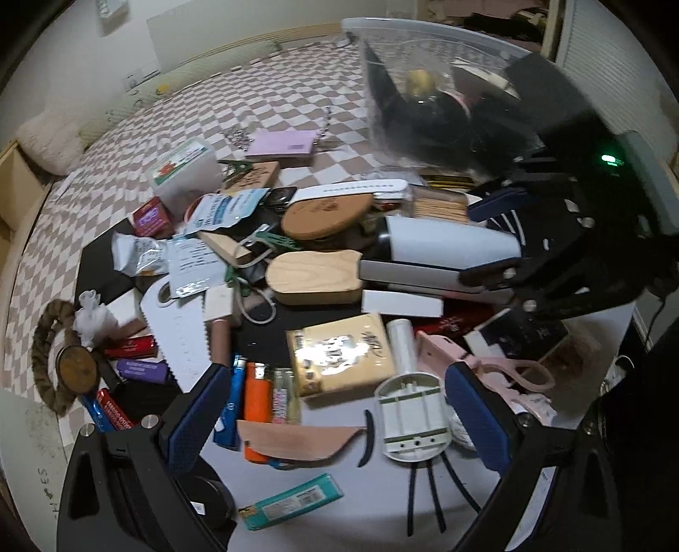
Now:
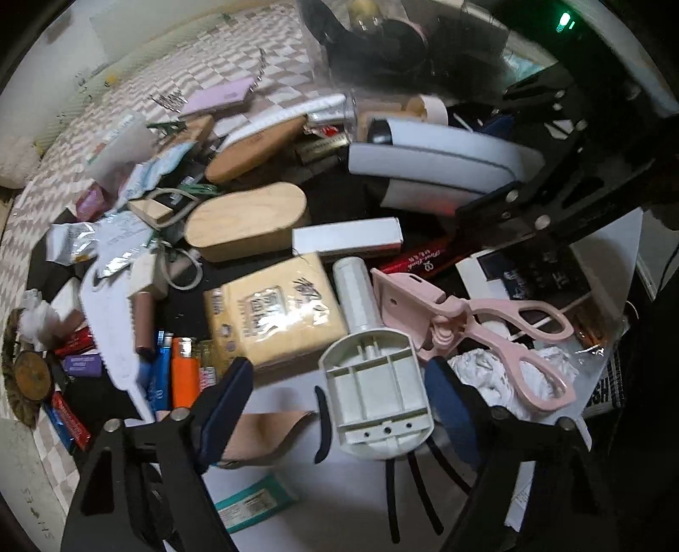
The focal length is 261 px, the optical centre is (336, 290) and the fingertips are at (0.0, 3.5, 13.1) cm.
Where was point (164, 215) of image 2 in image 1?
[242, 256]
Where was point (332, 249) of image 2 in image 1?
[393, 314]
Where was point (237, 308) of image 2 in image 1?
[316, 348]
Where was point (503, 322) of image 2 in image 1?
[503, 373]
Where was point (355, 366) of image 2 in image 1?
[399, 397]
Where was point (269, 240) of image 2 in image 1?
[339, 296]
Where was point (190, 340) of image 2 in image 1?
[263, 366]
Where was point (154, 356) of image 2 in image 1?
[229, 375]
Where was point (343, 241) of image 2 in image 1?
[401, 308]
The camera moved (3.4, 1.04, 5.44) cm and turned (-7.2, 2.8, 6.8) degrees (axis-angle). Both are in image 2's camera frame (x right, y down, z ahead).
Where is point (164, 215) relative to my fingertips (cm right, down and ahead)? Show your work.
In image 1: (242, 256)
Lens distortion: too large to triangulate
Estimated depth: about 16.8 cm
Right of the camera: about -13.7 cm
Down from the camera: about -6.0 cm
From the fingertips = (right, down, depth) - fingertips = (-13.7, -6.0, 16.8) - (0.0, 3.5, 13.1) = (-13.7, -9.5, 3.7) cm
Would the fingertips close on that exact spot? no
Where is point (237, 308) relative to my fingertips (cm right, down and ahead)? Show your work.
In image 1: (316, 348)
Lens distortion: small
Corrected for the turn = (316, 348) rotated by (7.2, -2.8, -6.8) degrees = (309, 317)
Parallax in x = 309 - 237 = 72 px
Pixels from centre = 309 - 336 = -27 px
Depth = (focal length * move right - pixels from centre * move ahead) / parallax = (261 * 3.4 - (-27) * 5.44) / 72 = (887.4 - (-146.88)) / 72 = 1034.28 / 72 = 14.4 cm
Right of the camera: about -5.7 cm
Down from the camera: about 1.0 cm
From the fingertips = (right, down, depth) - fingertips = (-5.7, 1.0, 14.4) - (0.0, 3.5, 13.1) = (-5.7, -2.5, 1.3) cm
Would the fingertips close on that exact spot? no
